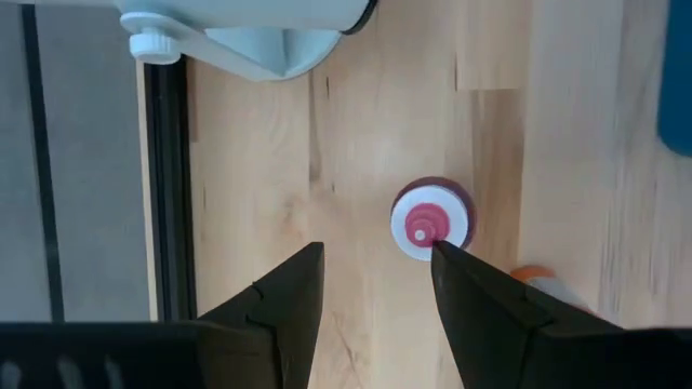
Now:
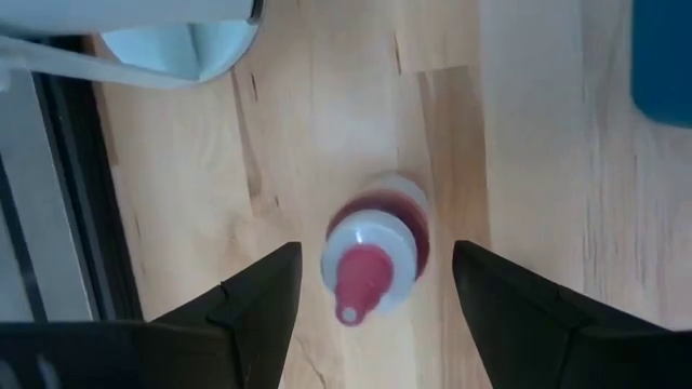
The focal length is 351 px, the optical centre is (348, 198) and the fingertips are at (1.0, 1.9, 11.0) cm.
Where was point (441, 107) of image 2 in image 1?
[488, 124]
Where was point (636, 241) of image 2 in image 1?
[650, 255]
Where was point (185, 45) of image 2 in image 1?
[277, 45]
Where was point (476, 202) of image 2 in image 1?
[509, 209]
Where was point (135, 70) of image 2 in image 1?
[247, 60]
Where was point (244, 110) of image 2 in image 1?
[316, 106]
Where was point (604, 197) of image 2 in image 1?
[625, 213]
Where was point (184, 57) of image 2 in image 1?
[276, 55]
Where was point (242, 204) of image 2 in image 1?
[301, 187]
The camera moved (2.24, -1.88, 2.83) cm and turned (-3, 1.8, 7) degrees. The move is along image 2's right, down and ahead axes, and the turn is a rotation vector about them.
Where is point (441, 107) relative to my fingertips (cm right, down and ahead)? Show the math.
Match in image 1: (488, 124)
Lens distortion: small
Without the rotation = (488, 124) rotated by (3, -1.8, -7) degrees = (466, 90)
Shift in x = 466 - 441 = 25 px
Pixels from centre = 466 - 348 = 118 px
Depth = (focal length × move right - pixels from centre × move ahead) / shift = (351 × 2.24 - 118 × 2.83) / 25 = (786.24 - 333.94) / 25 = 452.3 / 25 = 18.1 cm
Right of the camera = (x - centre x) × depth / focal length = (441 - 348) × 18.1 / 351 = 4.8 cm
Down from the camera = (y - centre y) × depth / focal length = (107 - 198) × 18.1 / 351 = -4.7 cm
Offset = (right, down, depth) - fingertips = (4.8, -4.7, 18.1) - (1.0, 1.9, 11.0) = (3.8, -6.6, 7.1) cm
If I closed now, would that point be between the fingertips? no
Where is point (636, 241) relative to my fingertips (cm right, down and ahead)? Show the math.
Match in image 1: (650, 255)
Lens distortion: small
Without the rotation = (650, 255) rotated by (3, -1.8, -7) degrees = (633, 200)
Shift in y = 200 - 241 = -41 px
Pixels from centre = 200 - 198 = 2 px
Depth = (focal length × move down - pixels from centre × move ahead) / shift = (351 × (-1.88) - 2 × 2.83) / (-41) = (-659.88 - 5.66) / (-41) = -665.54 / (-41) = 16.2 cm
Right of the camera ≈ 13.5 cm
Down from the camera ≈ 2.0 cm
Offset = (right, down, depth) - fingertips = (13.5, 2.0, 16.2) - (1.0, 1.9, 11.0) = (12.5, 0.1, 5.2) cm
If I closed now, would that point be between the fingertips? no
